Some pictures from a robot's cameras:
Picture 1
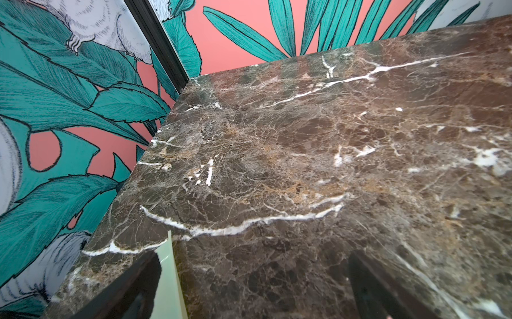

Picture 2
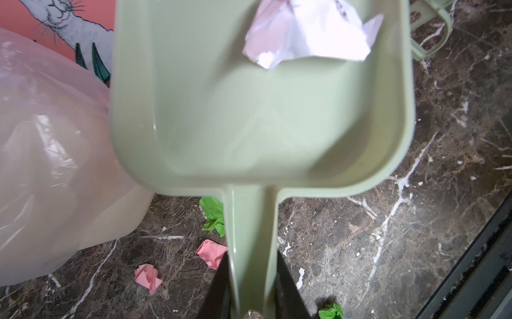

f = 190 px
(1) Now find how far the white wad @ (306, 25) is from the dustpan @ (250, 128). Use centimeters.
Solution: 4.8
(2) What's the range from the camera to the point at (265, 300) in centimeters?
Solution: 7.4
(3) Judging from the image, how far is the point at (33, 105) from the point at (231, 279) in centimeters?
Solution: 19.5
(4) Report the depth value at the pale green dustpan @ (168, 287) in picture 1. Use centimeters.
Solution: 16.9
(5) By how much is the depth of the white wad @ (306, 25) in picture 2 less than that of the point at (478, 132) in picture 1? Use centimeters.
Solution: 10.3
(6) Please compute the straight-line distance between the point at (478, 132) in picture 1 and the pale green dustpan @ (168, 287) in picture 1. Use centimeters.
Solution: 31.3
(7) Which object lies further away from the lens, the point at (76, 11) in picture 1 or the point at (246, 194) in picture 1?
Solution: point at (76, 11) in picture 1
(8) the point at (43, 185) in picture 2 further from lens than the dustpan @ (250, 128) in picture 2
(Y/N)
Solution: Y
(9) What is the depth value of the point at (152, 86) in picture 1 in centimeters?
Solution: 40.2
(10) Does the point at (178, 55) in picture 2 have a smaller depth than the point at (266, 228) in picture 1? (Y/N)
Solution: Y
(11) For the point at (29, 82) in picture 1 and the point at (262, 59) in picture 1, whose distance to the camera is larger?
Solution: point at (262, 59) in picture 1
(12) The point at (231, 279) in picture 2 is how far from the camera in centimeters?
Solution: 7.5
